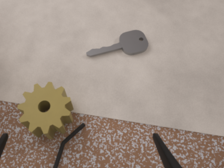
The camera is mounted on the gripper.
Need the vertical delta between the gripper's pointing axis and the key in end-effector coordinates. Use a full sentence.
In tool coordinates, the vertical delta from the gripper's pointing axis to the key is 2.6 centimetres up.
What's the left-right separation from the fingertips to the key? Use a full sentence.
The arm's lateral step to align the jaws with the key is 4.1 centimetres right.
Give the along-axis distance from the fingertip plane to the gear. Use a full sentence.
The approach depth from the fingertips to the gear is about 4.7 centimetres.
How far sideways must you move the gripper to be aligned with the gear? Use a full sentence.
To be in line with the gear, the fingertips should slide 2.9 centimetres left.
